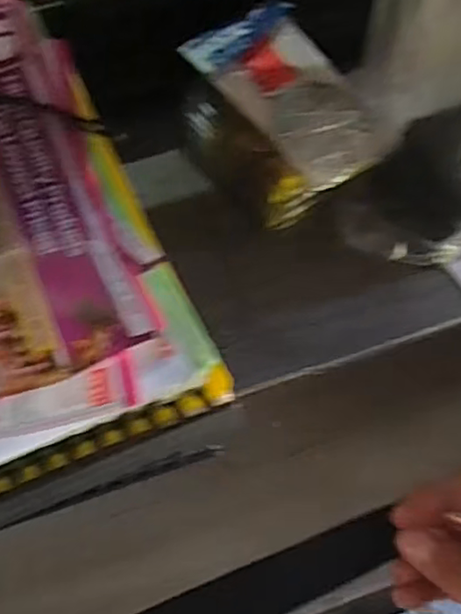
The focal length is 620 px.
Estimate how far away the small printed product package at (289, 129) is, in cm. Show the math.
Edge pixels: (206, 32), (328, 192)
Real span ≈ 12.9 cm
Span in the image = sqrt((328 - 206)^2 + (192 - 32)^2) = 201 px
Distance = focal length * real span / span in the image = 620 * 12.9 / 201 = 39.8 cm
